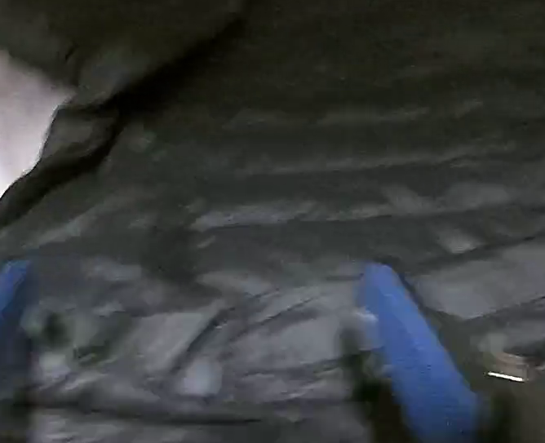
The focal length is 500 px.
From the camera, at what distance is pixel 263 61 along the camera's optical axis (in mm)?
330

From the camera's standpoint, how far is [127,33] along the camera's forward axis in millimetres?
286

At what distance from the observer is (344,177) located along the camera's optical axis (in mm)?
260

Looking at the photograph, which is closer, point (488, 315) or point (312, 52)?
point (488, 315)

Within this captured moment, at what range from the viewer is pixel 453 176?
0.884 ft

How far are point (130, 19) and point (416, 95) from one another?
0.198m

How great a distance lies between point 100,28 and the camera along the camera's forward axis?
28.4 cm

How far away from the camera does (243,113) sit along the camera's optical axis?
28.3 cm

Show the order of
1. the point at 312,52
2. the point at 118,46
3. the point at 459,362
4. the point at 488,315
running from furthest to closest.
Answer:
the point at 312,52 → the point at 118,46 → the point at 488,315 → the point at 459,362

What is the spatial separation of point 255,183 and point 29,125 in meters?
0.152

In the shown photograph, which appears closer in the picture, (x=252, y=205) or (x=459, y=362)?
(x=459, y=362)

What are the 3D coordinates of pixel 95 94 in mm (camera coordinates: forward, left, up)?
(246, 93, 66)

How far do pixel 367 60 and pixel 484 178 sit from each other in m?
0.128

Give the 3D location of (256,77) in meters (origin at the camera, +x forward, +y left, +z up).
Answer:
(0.316, 0.009, 0.093)

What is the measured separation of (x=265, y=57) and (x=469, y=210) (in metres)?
0.174

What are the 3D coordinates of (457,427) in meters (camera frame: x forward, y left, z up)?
(0.076, -0.032, -0.036)

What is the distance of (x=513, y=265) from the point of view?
0.227m

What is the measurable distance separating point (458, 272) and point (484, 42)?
23.2 centimetres

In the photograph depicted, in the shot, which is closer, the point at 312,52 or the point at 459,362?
the point at 459,362

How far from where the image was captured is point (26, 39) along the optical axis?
286 mm

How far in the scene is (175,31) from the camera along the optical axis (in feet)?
0.996

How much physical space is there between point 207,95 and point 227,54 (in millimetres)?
56

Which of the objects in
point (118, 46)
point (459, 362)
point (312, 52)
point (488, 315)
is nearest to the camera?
point (459, 362)
